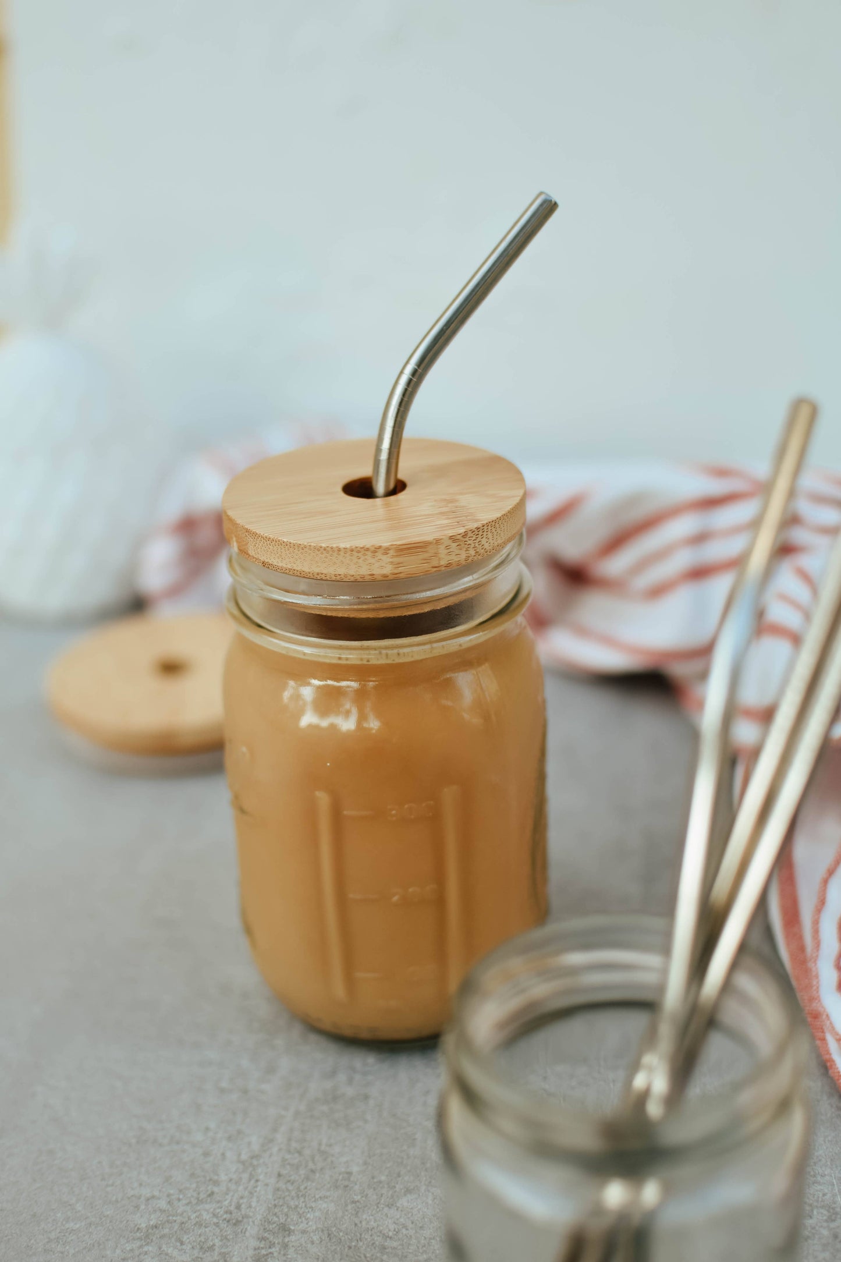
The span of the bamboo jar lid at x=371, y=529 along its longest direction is 74 millimeters.
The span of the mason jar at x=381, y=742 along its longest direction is 152 millimeters.
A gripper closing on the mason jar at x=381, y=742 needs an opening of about 81 millimeters.
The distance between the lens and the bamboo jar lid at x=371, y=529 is 430 millimeters.
